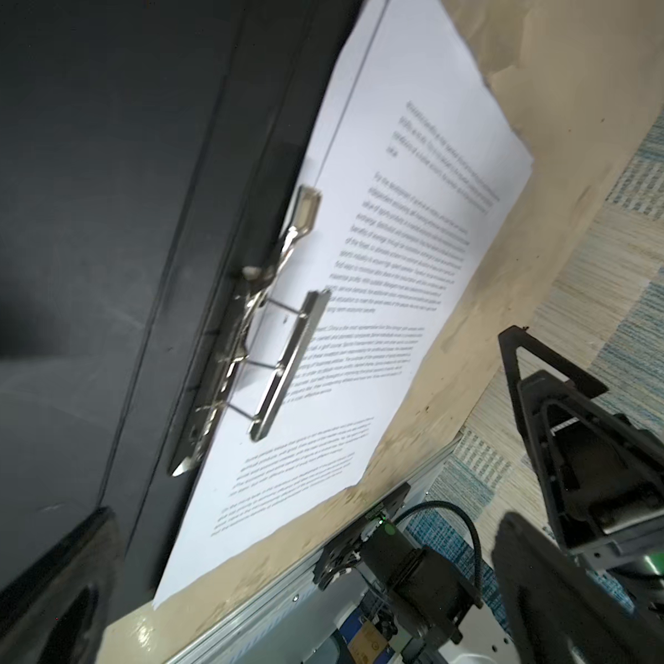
[request] Which way should a virtual pan shift the view, right or left, so that the metal spine clip drifts toward the edge?
[reply] right
[request] With pixel columns counted from the left edge, is the centre column minus the metal spine clip's column positive or negative?
[reply] positive
